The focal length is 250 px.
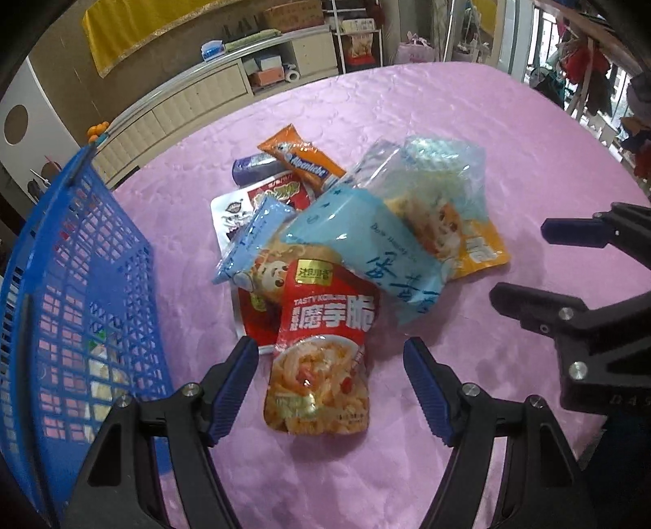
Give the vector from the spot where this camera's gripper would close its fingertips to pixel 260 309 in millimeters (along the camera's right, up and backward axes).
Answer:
(-43, 11, -21)

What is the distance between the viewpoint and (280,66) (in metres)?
1.081

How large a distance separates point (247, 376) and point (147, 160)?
1631 mm

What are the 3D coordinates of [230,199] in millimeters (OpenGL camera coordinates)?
(-88, 65, -203)

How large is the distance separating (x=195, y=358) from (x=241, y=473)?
8.6 centimetres

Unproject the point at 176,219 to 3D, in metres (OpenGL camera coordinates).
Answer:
(-0.160, 0.056, -0.222)

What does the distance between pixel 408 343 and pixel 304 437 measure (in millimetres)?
82

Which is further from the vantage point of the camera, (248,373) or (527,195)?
(527,195)

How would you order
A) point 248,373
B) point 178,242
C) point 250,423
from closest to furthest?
point 248,373
point 250,423
point 178,242

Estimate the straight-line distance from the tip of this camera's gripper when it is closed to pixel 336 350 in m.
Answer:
0.014

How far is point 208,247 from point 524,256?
0.259 m

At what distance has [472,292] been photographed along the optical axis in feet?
0.478

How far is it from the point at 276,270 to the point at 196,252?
110 millimetres

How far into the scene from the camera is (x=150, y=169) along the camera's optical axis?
297 mm

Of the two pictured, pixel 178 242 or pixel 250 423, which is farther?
pixel 178 242

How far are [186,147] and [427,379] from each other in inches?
15.95

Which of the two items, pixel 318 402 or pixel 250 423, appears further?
pixel 250 423

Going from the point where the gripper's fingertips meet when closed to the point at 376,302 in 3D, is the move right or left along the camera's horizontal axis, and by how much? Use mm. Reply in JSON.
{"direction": "right", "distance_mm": 28}

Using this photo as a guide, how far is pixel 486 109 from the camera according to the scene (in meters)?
0.253

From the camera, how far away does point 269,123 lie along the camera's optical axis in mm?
282

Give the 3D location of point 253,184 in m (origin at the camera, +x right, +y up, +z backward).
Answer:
(-0.071, 0.083, -0.217)

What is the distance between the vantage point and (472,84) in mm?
300

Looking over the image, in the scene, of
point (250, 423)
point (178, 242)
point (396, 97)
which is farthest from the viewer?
point (396, 97)

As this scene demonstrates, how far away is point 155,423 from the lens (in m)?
0.054

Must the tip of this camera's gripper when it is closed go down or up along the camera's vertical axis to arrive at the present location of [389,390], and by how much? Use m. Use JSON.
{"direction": "down", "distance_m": 0.033}

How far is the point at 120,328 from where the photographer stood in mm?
117

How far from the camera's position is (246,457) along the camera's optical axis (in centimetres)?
11.7
